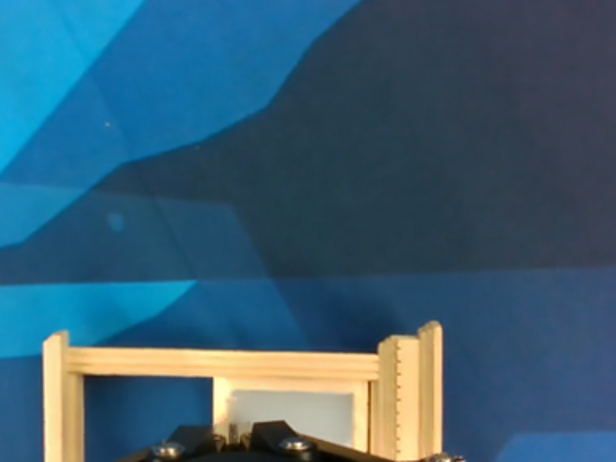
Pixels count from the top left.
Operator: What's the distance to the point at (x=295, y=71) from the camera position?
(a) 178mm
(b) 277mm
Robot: (b) 277mm
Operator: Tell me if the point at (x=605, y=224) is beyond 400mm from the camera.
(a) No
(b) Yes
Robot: (a) No
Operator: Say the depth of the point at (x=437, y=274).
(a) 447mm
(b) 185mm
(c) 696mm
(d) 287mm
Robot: (d) 287mm
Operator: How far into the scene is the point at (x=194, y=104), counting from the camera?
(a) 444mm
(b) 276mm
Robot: (b) 276mm
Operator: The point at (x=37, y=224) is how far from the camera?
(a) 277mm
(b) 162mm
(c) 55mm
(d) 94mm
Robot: (a) 277mm
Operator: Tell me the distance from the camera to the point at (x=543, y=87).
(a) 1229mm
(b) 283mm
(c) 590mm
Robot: (b) 283mm
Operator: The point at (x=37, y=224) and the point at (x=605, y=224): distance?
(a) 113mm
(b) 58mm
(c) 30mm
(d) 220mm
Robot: (d) 220mm
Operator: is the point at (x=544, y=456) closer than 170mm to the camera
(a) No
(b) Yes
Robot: (a) No
